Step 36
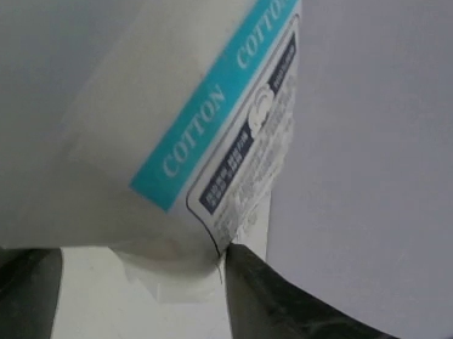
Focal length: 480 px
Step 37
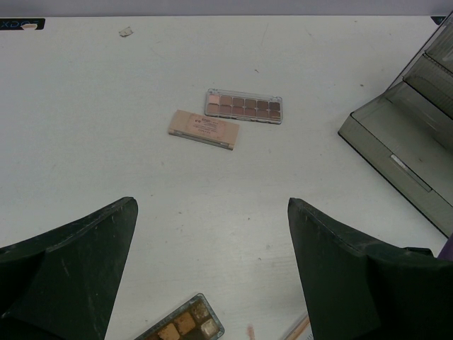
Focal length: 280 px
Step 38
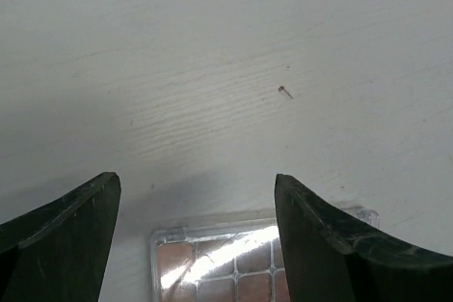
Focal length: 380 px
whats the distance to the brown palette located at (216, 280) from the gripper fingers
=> 7.7 cm.
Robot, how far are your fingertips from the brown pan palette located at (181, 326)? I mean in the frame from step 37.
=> 22.9 cm away.
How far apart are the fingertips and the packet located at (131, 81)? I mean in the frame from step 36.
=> About 6.3 cm.
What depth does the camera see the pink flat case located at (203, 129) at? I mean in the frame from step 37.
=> Approximately 43.8 cm.
